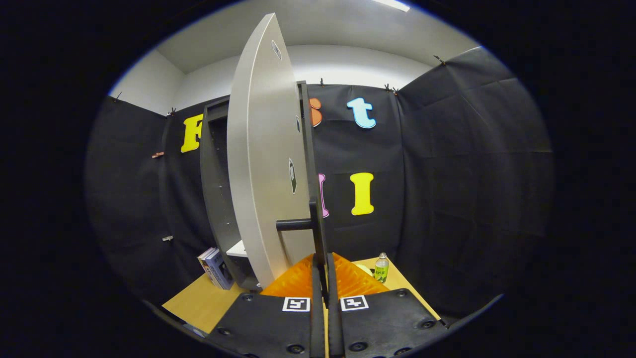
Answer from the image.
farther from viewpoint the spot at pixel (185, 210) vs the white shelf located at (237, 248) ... the spot at pixel (185, 210)
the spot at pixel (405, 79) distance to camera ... 38.7 in
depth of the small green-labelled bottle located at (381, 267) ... 21.9 in
